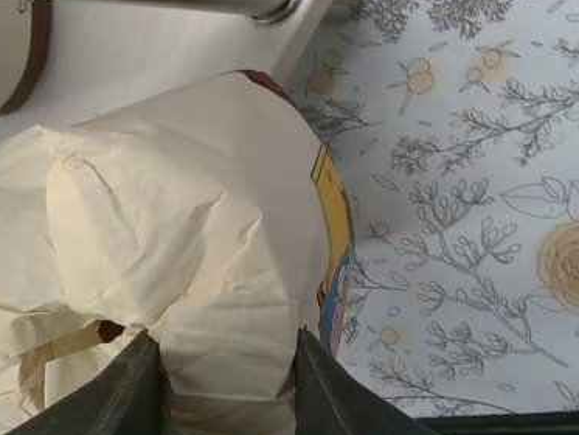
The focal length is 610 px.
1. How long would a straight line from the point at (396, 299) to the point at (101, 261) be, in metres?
0.198 m
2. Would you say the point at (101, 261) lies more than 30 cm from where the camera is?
no
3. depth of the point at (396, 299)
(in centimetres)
30.4 cm
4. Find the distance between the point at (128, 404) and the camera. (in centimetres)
9.2 cm
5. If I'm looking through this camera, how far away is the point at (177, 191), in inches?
5.1 in
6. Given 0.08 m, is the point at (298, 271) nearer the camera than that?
no
